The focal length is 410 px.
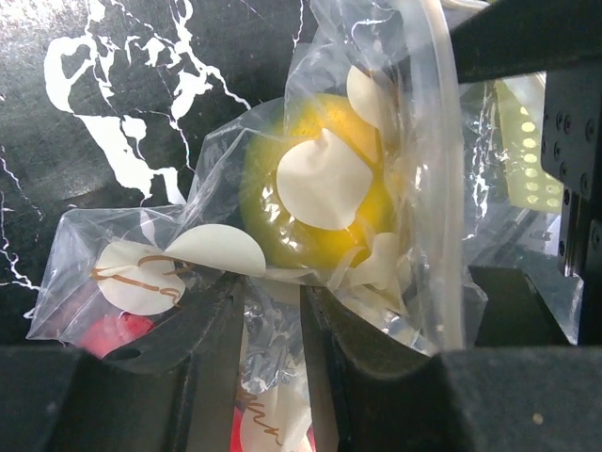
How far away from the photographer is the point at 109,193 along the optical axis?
0.125 meters

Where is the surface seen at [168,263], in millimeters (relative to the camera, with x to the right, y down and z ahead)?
(-43, 12, 128)

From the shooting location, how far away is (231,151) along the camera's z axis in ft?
0.402

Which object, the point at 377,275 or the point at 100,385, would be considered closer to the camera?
the point at 100,385

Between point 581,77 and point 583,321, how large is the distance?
0.071 metres

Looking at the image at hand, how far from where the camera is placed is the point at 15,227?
0.108 m

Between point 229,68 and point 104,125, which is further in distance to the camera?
point 229,68

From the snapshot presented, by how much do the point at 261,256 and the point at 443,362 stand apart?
85 millimetres

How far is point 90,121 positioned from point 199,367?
0.086 m

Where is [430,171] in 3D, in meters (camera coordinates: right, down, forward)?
(0.037, -0.015, 0.118)

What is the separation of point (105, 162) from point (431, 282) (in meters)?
0.106

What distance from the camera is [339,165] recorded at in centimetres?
11.6

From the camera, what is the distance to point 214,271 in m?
0.133

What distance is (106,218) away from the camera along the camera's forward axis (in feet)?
0.408

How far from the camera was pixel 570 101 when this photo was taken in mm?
128

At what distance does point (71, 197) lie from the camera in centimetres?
11.7

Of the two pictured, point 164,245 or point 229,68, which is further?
point 229,68

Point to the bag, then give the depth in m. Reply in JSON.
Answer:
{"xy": [83, 245], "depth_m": 0.120}
